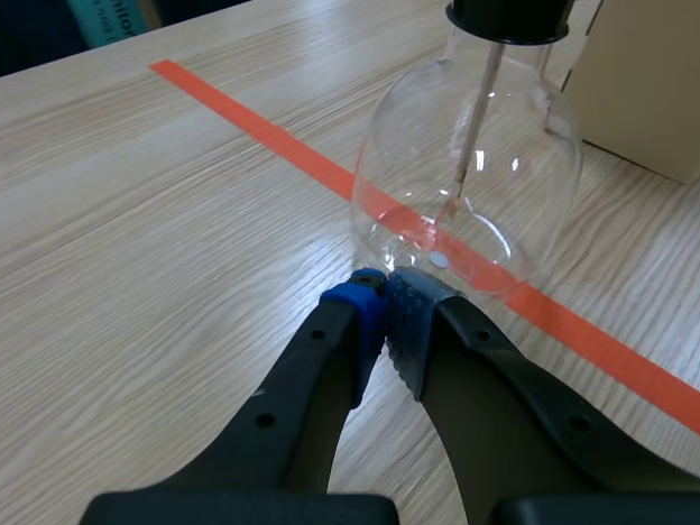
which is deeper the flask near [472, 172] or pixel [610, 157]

pixel [610, 157]

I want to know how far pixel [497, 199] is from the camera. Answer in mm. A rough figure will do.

164 millimetres

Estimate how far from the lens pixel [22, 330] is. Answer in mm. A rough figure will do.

197 millimetres

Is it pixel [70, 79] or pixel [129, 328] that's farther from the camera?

pixel [70, 79]

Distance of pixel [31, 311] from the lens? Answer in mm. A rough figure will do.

204 millimetres

